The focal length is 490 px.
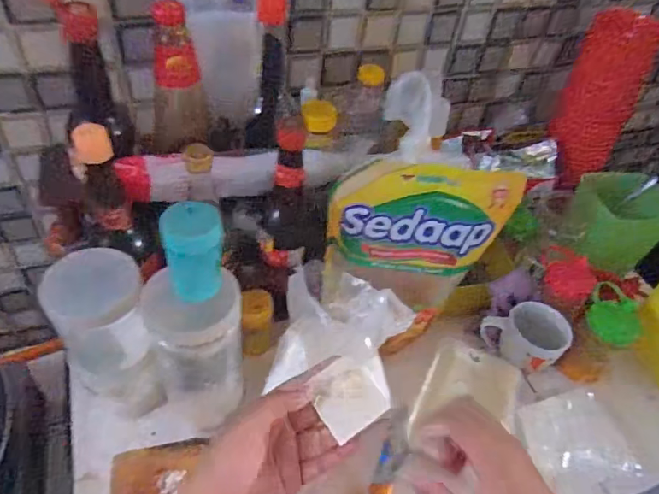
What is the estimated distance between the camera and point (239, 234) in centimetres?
58.7

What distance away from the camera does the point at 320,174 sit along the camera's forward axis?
1.945 feet

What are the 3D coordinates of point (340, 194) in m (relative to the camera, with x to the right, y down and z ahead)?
(0.012, -0.056, 0.523)

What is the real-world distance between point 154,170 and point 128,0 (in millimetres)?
184

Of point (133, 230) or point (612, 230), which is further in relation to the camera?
point (612, 230)

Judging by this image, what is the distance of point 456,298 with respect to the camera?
661mm

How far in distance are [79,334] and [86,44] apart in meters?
0.277

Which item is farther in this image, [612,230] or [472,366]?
[612,230]

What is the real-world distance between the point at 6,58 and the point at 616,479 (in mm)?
835

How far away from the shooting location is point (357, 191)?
1.700 feet

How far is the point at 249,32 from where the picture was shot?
0.555 meters

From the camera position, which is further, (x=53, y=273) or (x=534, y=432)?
(x=534, y=432)

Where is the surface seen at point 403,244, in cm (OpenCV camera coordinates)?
(8.3, -0.2, 55.5)

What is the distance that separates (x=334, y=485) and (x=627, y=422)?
0.433 metres

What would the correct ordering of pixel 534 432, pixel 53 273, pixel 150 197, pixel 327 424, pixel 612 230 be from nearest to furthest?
pixel 327 424 → pixel 53 273 → pixel 150 197 → pixel 534 432 → pixel 612 230

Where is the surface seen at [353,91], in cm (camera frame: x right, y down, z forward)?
(3.0, -19.7, 61.8)

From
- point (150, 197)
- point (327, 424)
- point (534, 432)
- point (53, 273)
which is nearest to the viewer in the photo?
point (327, 424)

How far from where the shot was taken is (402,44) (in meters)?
0.662

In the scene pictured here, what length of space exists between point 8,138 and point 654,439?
0.902 metres

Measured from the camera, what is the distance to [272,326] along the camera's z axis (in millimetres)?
635

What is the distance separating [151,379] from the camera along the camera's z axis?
0.575 metres

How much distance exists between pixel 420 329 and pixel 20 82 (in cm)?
56.8

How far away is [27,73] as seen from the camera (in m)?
0.533
